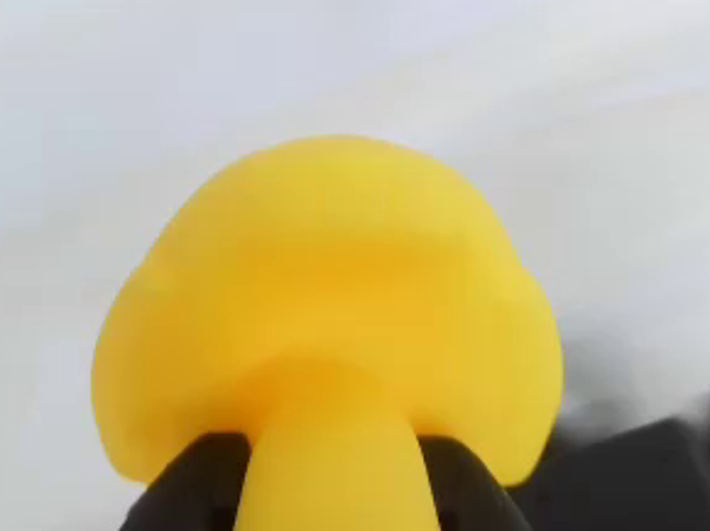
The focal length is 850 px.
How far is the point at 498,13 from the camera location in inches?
9.03

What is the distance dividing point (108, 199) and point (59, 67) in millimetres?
41

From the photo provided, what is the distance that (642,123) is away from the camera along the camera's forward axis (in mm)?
237

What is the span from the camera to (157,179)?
0.24 m

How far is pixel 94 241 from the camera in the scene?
251mm

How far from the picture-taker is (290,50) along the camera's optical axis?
234 mm

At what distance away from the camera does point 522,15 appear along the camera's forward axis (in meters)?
0.23

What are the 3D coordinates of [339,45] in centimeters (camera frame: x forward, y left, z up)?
(23.3, 0.4, 6.1)

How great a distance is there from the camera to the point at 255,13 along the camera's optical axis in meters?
0.23

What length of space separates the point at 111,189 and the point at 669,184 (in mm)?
157

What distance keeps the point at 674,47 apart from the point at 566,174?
0.137 ft

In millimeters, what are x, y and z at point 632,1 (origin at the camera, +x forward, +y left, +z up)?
(227, -71, 69)

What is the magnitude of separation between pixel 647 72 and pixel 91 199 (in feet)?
0.52

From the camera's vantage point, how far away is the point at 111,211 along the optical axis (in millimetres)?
248

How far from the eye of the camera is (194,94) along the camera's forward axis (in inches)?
9.37

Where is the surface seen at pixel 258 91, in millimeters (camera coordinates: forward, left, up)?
(237, 27, 49)
